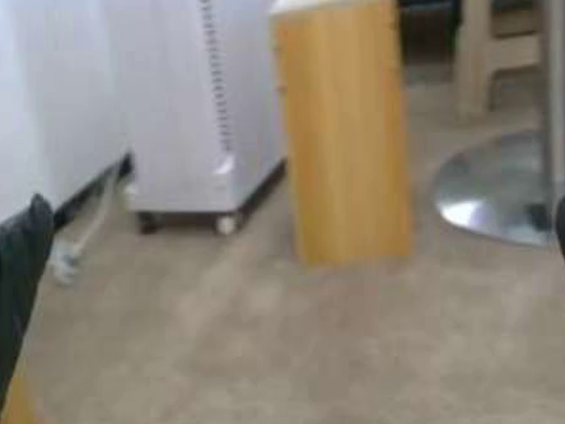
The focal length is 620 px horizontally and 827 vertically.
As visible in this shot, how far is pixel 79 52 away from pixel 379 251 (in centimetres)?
105.4

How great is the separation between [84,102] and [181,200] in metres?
0.533

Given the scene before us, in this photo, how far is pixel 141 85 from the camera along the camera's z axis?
1.418 meters

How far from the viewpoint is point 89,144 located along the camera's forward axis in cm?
183.1

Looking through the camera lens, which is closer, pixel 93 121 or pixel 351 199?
pixel 351 199

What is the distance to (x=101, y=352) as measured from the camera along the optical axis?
1.153 meters

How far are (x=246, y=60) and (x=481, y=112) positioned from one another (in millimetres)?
711

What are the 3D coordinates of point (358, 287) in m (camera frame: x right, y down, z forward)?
(0.138, 0.101, 1.153)

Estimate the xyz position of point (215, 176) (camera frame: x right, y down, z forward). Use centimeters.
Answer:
(-15.4, -6.5, 140.5)

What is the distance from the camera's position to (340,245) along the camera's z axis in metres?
1.228

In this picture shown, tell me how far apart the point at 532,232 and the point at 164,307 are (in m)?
0.717

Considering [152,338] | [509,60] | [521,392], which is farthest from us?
[509,60]

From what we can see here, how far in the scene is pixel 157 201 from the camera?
1.498 metres

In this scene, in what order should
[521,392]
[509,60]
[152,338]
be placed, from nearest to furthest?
1. [521,392]
2. [152,338]
3. [509,60]

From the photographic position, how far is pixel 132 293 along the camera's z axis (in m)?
1.315

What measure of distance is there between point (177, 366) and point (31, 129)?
0.805 metres

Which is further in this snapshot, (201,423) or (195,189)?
(195,189)

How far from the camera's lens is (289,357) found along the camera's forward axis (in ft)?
3.354

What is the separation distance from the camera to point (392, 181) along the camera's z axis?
1.173 meters

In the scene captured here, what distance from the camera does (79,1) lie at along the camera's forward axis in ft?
5.870

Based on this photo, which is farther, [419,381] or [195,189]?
[195,189]

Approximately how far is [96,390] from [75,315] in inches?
10.18

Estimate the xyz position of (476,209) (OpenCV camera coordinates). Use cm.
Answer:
(39.4, -0.7, 127.7)
